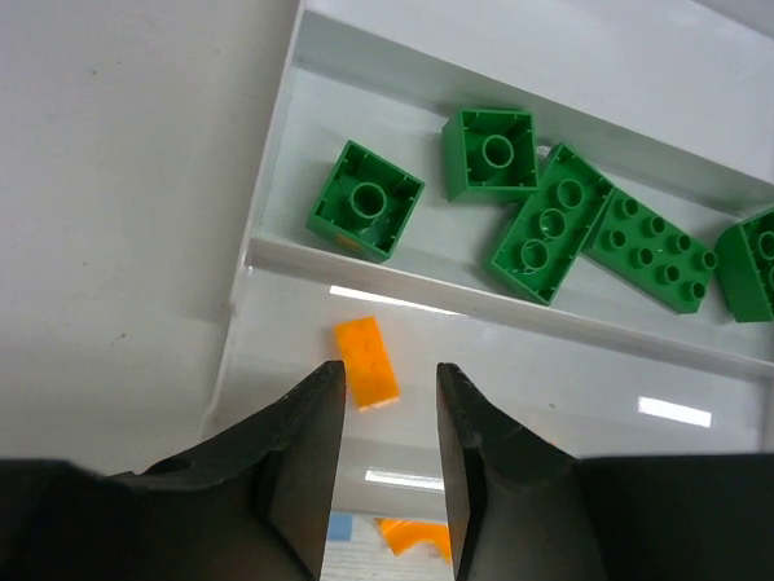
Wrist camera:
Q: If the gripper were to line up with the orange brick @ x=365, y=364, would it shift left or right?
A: To bring the tool in line with the orange brick @ x=365, y=364, nudge it left.
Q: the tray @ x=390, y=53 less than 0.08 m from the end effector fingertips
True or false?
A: false
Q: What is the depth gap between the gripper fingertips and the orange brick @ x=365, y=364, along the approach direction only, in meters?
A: For the fingertips to be even with the orange brick @ x=365, y=364, the arm must advance 0.025 m.
